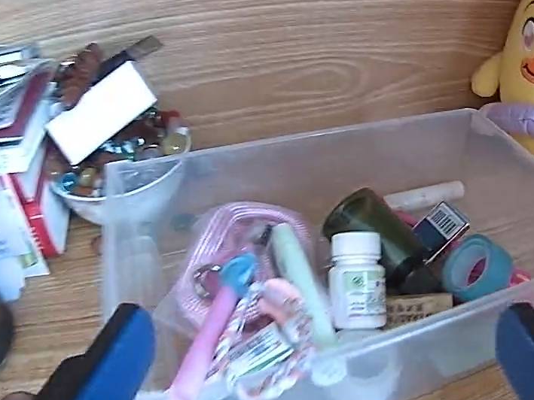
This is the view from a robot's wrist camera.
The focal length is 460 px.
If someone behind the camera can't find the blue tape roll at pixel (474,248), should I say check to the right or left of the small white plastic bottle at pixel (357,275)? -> right
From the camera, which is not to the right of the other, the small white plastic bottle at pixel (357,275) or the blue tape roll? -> the small white plastic bottle
